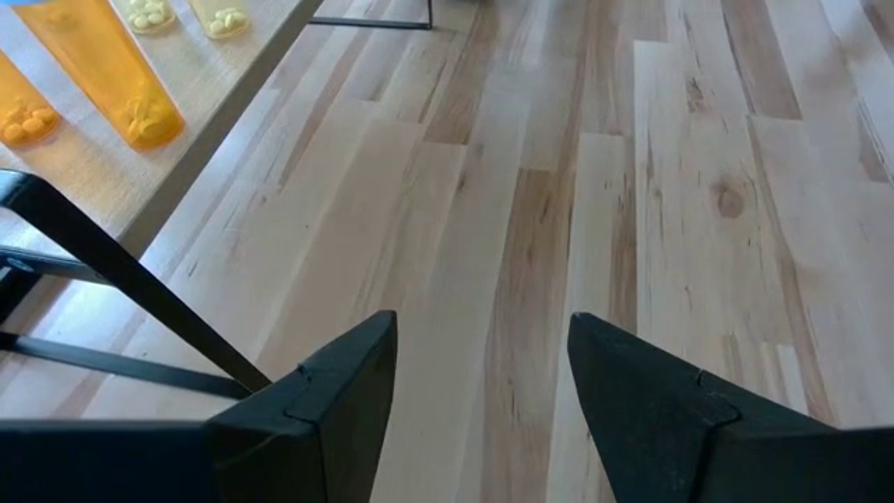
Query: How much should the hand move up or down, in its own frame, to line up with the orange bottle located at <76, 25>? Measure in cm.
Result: up: 7.5
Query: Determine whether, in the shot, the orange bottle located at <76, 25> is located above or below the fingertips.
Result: above
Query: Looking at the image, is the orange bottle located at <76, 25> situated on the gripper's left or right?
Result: left
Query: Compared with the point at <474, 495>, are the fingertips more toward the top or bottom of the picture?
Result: top
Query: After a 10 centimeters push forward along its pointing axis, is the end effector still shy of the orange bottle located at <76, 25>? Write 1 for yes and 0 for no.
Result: 0
